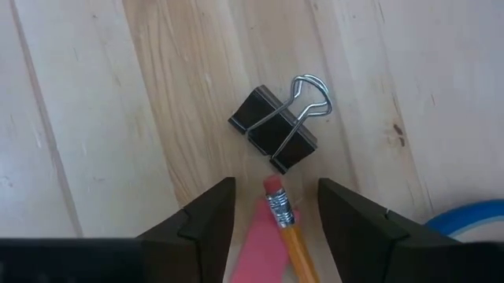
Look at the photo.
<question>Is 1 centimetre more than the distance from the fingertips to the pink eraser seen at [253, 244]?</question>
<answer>nope</answer>
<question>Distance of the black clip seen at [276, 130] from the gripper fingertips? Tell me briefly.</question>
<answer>The black clip seen at [276, 130] is located 1.0 inches from the end effector's fingertips.</answer>
